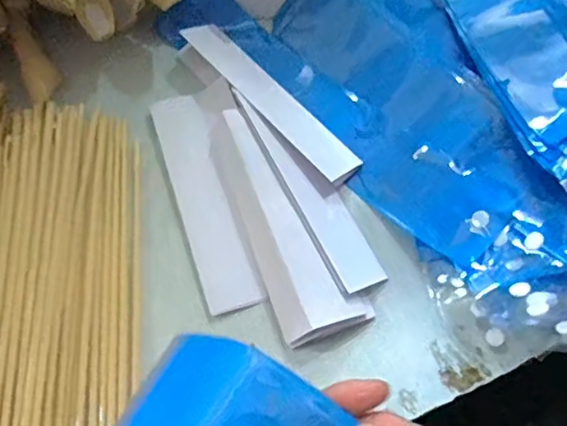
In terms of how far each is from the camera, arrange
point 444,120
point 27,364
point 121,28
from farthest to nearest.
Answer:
point 121,28, point 444,120, point 27,364

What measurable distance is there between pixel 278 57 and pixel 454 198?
0.655ft

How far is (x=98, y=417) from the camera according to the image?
1.254 feet

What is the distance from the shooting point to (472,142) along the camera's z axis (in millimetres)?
420

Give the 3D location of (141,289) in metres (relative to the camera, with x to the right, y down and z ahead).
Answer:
(-0.107, 0.057, 0.420)

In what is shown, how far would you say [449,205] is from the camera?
412 millimetres

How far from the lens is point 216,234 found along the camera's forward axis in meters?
0.433

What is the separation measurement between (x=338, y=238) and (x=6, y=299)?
0.806 ft

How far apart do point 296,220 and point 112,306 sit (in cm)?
14.9

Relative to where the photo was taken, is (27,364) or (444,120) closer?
(27,364)

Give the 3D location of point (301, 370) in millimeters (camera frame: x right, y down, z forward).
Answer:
(13, 111, 396)

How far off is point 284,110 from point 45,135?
196 mm

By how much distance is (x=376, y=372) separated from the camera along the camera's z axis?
0.394 m

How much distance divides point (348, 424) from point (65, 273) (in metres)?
0.261

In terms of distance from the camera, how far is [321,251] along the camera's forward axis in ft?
1.336

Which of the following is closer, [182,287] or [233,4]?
[182,287]

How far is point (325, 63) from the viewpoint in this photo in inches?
19.06

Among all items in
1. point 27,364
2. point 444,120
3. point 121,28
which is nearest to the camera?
point 27,364

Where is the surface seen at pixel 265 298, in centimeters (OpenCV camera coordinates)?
(-1.3, 6.3, 41.1)

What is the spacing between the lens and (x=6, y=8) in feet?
1.539

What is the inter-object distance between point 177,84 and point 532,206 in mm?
302

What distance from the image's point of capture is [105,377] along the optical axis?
1.290ft
